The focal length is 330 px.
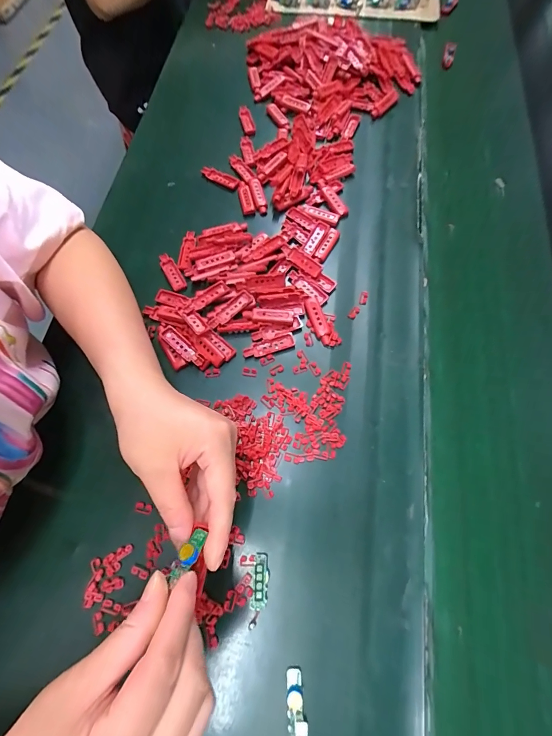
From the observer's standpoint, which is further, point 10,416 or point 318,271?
point 318,271

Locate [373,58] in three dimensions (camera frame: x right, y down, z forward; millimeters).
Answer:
(151, -477, 524)

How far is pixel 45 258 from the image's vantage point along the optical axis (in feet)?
0.97

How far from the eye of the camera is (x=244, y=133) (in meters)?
0.48

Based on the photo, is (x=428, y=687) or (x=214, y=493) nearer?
(x=214, y=493)

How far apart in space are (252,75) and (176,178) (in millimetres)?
231

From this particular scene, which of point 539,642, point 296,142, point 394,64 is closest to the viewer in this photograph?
point 539,642

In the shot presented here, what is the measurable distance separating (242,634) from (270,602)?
0.03 meters

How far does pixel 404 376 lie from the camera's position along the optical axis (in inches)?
13.38

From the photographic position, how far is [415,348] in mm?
356

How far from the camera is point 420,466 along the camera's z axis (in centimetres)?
30.7

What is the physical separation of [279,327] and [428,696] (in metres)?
0.33

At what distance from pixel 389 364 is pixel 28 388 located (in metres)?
0.31

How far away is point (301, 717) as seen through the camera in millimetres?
235

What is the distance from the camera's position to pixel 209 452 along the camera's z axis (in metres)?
0.21

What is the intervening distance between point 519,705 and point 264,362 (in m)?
0.34

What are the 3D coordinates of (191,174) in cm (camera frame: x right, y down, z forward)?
(-11.3, -26.2, 45.7)

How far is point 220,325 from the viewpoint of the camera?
1.160ft

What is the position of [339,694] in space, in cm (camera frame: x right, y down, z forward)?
(4.7, 24.1, 24.1)

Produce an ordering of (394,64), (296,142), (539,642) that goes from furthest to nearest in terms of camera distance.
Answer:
1. (394,64)
2. (296,142)
3. (539,642)

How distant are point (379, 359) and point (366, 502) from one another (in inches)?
5.55

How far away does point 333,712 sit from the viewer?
9.33 inches

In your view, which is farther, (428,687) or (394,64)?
(394,64)
